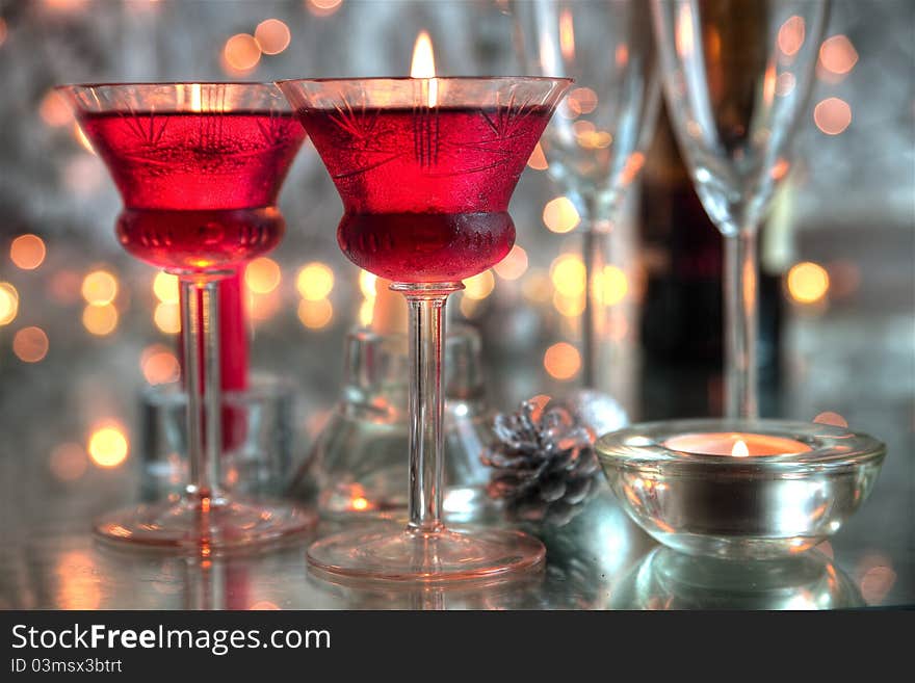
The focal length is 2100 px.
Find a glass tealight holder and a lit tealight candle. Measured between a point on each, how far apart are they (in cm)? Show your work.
Glass tealight holder: at (740, 483), depth ≈ 54.3 cm
Lit tealight candle: at (735, 444), depth ≈ 57.2 cm
Gap across the image ≈ 0.9 cm
Depth gap = 57.2 - 54.3 = 2.9 cm
Distance = √(gap across the image² + depth gap²) = √(0.9² + 2.9²) = 3.0 cm
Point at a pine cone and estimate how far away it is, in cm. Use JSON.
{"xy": [542, 462], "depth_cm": 61.4}
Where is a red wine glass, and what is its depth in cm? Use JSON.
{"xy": [424, 244], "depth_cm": 53.8}
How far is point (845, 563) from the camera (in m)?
0.567
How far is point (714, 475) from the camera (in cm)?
54.6
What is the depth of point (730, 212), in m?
0.653
